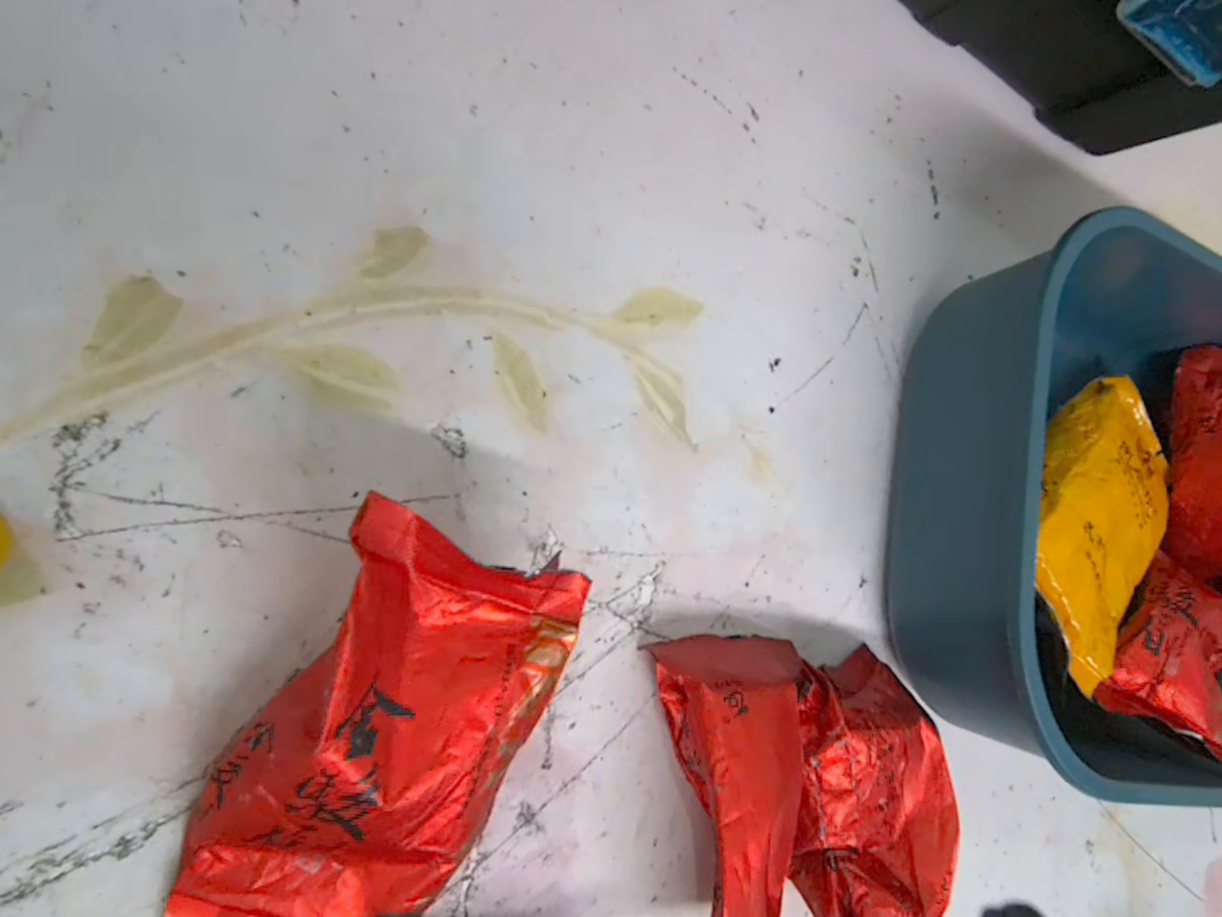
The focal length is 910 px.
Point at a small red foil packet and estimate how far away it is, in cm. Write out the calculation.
Position in the image: (345, 803)
Edge pixels: (266, 703), (485, 820)
Span in the image = √((485 − 266)² + (820 − 703)²) = 248 px
Real span ≈ 5.0 cm
Distance from the camera = focal length × real span ÷ span in the image = 910 × 5.0 ÷ 248 = 18.3 cm
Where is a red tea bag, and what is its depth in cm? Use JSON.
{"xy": [874, 859], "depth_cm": 25.3}
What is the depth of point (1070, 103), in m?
0.34
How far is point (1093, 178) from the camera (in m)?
0.38
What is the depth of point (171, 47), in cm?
19.7
